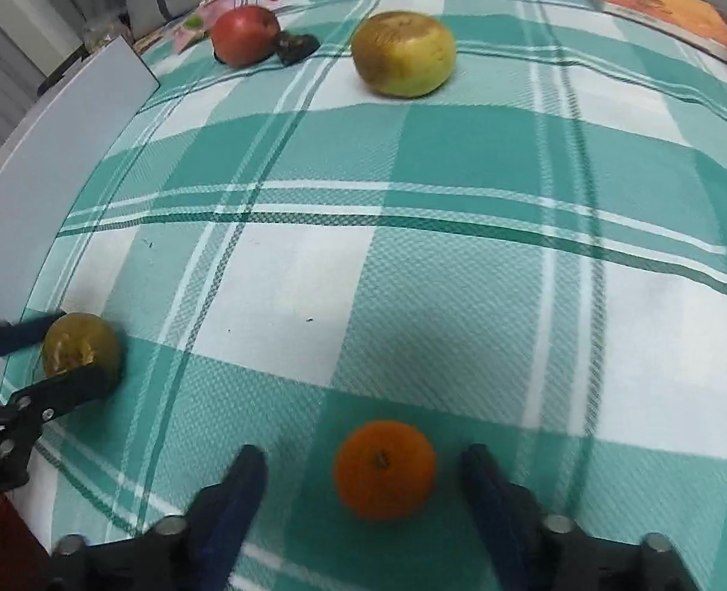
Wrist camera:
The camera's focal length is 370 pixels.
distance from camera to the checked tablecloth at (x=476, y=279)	14 centimeters
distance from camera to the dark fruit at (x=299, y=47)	26 centimeters
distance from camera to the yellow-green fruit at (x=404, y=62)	18 centimeters
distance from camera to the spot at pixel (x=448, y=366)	13 centimeters
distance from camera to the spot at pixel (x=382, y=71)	19 centimeters
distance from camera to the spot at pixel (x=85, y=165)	30 centimeters
